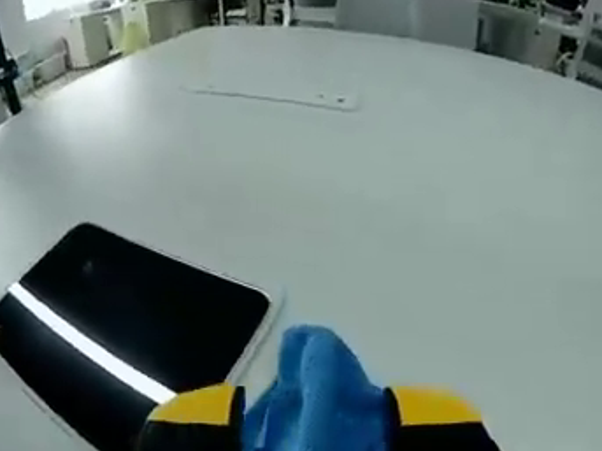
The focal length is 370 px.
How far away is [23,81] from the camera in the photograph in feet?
11.160

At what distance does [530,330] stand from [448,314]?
0.227 ft

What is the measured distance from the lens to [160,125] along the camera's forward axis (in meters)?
0.514

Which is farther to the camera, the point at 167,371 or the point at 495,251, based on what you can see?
the point at 495,251

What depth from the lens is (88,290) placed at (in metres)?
0.267

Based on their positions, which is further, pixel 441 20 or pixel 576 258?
pixel 441 20

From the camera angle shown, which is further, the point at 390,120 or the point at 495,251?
the point at 390,120

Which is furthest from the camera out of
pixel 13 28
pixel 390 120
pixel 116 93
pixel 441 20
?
pixel 13 28

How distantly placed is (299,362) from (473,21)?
109.8cm

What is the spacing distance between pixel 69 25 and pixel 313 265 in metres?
5.244

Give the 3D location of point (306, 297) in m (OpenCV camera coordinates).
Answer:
(0.004, 0.053, 0.267)

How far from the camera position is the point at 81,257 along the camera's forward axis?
0.976ft

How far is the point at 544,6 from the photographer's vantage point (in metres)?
2.463

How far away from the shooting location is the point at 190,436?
0.079 metres

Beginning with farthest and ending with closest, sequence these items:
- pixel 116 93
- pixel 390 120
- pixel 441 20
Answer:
pixel 441 20 > pixel 116 93 > pixel 390 120

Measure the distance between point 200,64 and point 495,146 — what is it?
65.1 cm

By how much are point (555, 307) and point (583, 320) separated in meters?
0.030

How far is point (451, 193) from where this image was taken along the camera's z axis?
14.32 inches

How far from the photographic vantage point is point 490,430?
0.180 m

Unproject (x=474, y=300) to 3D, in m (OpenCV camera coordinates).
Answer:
(0.133, 0.058, 0.258)

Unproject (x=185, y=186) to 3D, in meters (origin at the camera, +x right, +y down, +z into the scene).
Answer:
(-0.124, -0.041, 0.383)

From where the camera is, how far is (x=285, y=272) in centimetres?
28.6

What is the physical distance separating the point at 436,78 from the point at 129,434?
29.49 inches
